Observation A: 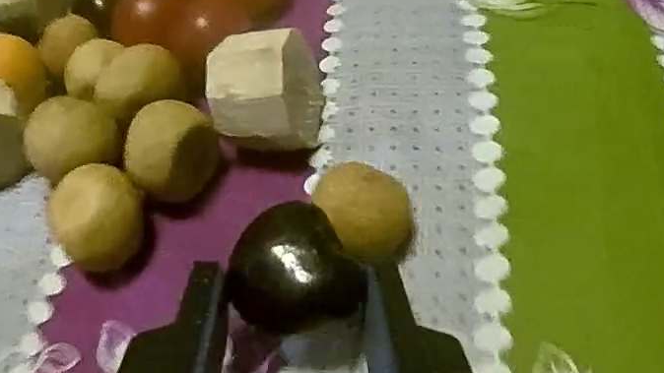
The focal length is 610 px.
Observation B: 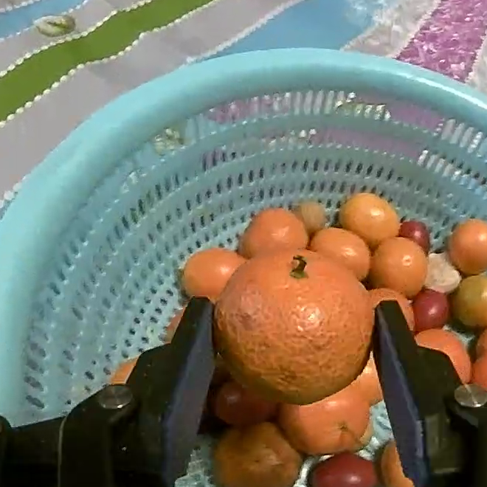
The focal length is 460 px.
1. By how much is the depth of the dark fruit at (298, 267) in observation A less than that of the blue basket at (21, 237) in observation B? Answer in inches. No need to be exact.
1 inch
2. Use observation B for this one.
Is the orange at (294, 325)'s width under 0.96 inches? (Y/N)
N
